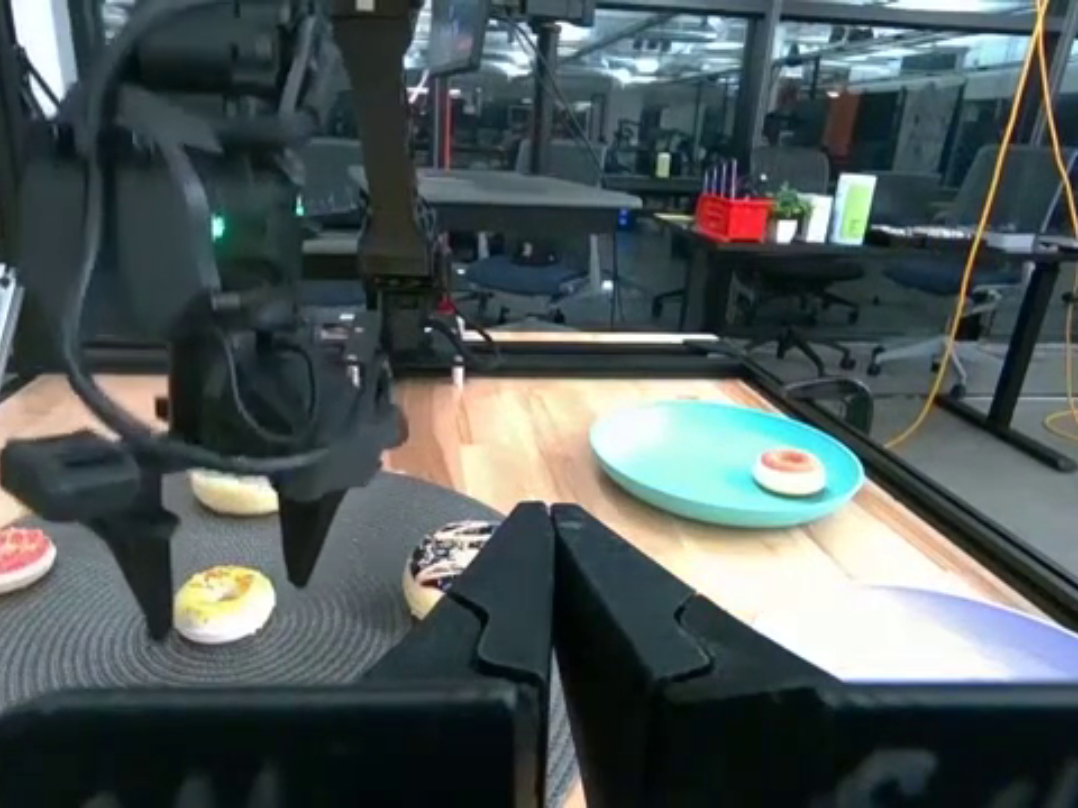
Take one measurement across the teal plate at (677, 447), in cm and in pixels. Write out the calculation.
Real size ≈ 19.5 cm
Edge pixels: (591, 442), (859, 487)
Apparent size = √((859 − 591)² + (487 − 442)²) = 272 px
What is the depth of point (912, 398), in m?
3.19
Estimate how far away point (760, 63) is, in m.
3.44
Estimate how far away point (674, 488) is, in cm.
53.7
